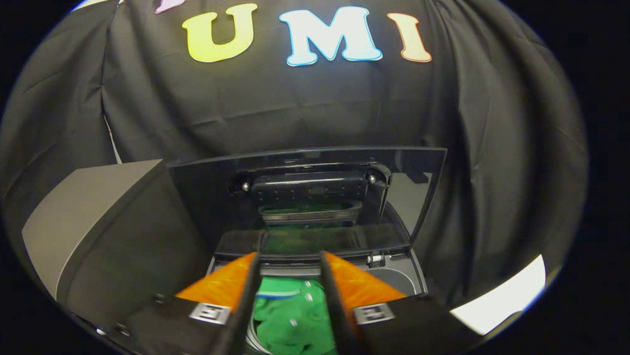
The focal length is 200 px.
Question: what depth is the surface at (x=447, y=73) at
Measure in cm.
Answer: 64.0 centimetres

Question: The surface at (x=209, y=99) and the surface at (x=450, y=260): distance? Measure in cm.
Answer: 143.4 centimetres

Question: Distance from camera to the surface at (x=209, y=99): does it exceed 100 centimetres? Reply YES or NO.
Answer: NO

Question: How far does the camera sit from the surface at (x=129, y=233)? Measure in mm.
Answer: 161 millimetres

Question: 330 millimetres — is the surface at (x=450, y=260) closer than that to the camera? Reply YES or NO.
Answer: NO

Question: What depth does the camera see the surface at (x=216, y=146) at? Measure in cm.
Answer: 77.5 centimetres

